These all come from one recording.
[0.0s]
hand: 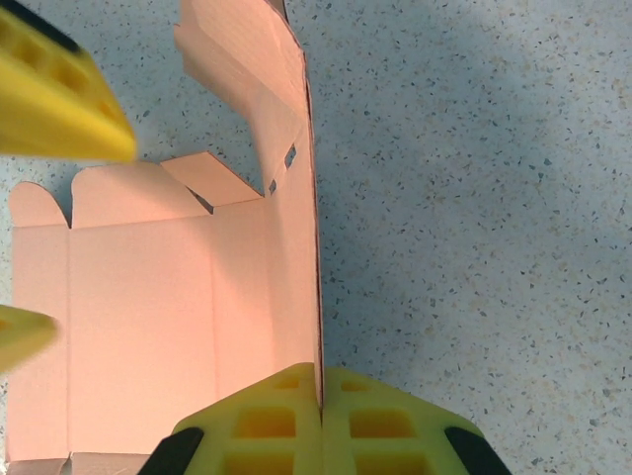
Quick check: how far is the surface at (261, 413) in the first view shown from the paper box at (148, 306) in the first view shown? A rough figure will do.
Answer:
It comes to 18 centimeters.
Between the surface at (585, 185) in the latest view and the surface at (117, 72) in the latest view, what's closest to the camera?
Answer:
Looks like the surface at (585, 185) in the latest view.
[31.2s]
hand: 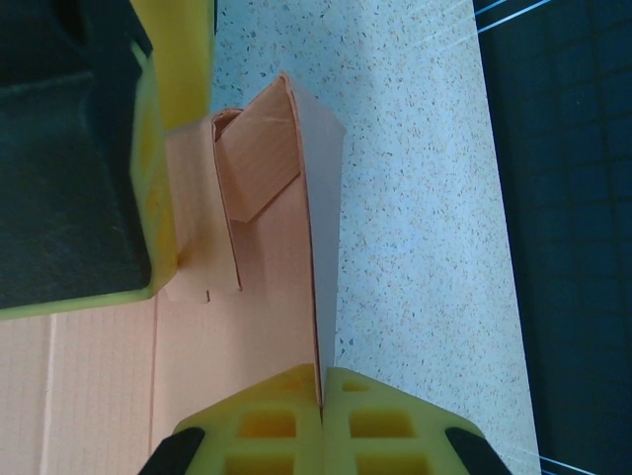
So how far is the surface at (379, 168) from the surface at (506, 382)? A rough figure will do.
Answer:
~28 centimeters
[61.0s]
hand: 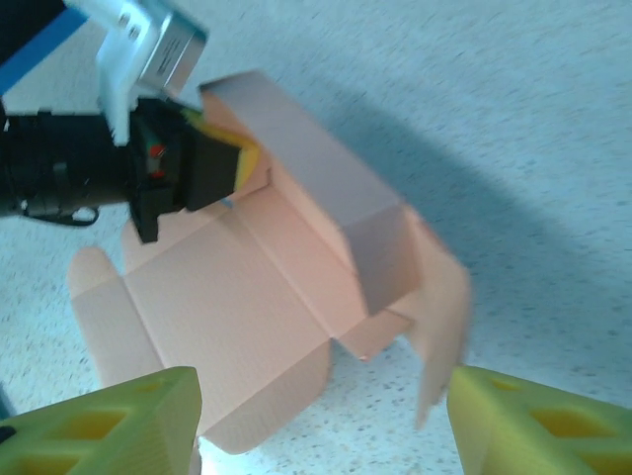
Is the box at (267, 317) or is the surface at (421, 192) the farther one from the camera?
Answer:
The surface at (421, 192), by depth.
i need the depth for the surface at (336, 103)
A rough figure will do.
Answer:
Depth: 39 centimeters.
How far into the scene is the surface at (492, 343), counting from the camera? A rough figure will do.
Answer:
Around 28 centimeters.
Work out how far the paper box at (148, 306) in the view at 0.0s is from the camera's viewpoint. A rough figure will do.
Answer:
I'd estimate 23 centimeters.
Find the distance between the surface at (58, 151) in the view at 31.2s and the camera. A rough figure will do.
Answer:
Looks like 4 centimeters.
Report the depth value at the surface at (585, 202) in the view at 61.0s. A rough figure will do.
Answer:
That's 30 centimeters.
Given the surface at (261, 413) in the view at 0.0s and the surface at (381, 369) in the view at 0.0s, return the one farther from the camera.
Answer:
I'd go with the surface at (381, 369) in the view at 0.0s.
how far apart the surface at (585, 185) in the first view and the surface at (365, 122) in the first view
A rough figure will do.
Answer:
13 centimeters or so.
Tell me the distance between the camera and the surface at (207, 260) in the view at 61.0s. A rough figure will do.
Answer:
Approximately 29 centimeters.
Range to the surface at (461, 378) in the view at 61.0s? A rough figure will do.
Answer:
9 centimeters or so.
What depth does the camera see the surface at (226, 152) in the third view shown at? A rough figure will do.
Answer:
25 centimeters or so.
